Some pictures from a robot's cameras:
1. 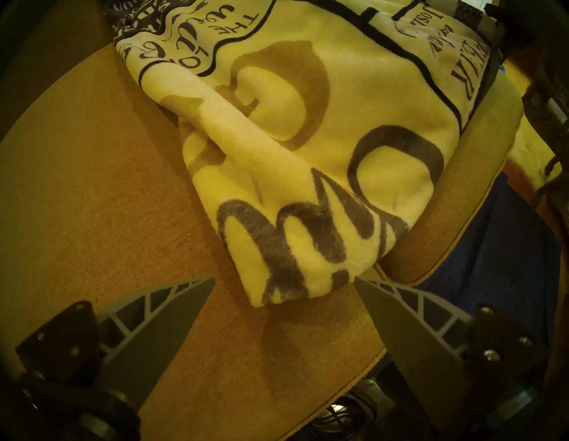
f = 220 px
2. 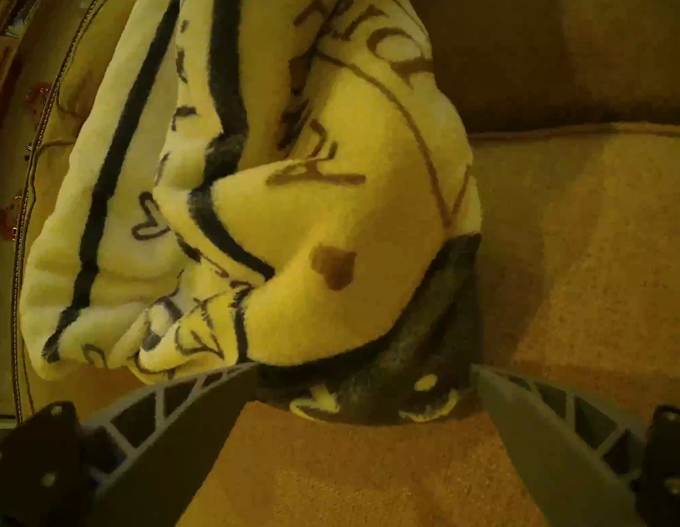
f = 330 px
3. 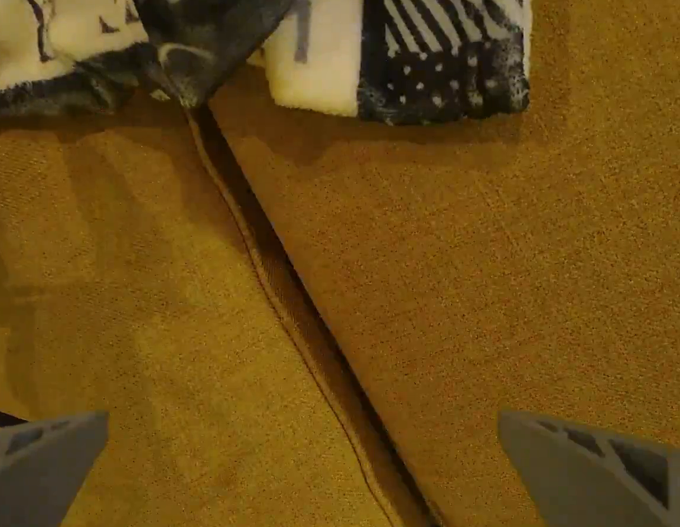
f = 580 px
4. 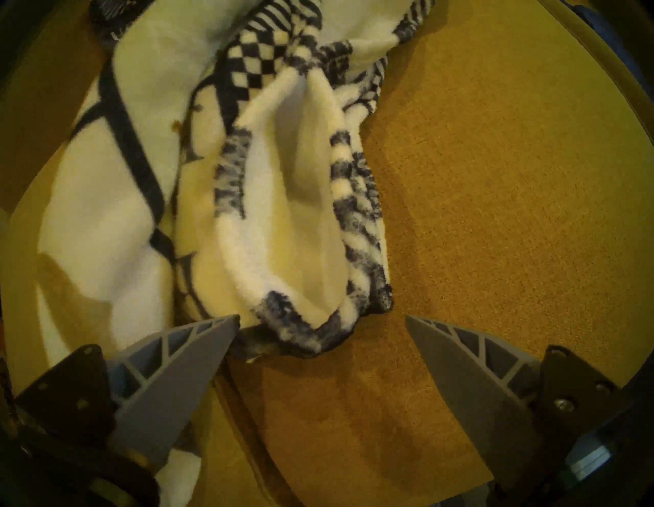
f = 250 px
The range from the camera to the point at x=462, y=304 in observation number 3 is 28.0 centimetres.
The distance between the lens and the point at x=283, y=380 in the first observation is 15.5 centimetres.
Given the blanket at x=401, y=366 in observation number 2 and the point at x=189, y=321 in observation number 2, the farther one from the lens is the point at x=189, y=321 in observation number 2.
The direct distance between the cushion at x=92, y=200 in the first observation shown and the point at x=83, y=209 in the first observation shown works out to 1.3 centimetres.
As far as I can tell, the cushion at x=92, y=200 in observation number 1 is 18.1 centimetres from the camera.
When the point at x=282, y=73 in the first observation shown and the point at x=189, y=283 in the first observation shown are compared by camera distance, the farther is the point at x=282, y=73 in the first observation shown.
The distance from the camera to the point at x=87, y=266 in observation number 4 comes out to 11.2 centimetres.
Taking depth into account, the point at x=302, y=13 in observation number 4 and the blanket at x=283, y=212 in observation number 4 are 13.2 centimetres apart.
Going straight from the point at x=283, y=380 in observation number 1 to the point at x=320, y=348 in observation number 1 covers 3.8 centimetres.
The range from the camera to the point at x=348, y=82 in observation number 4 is 16.9 centimetres.
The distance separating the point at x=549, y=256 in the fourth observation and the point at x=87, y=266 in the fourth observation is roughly 28.6 centimetres.
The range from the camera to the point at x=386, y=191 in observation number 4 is 18.1 centimetres.
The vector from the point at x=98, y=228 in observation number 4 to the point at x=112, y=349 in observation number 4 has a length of 6.7 centimetres.
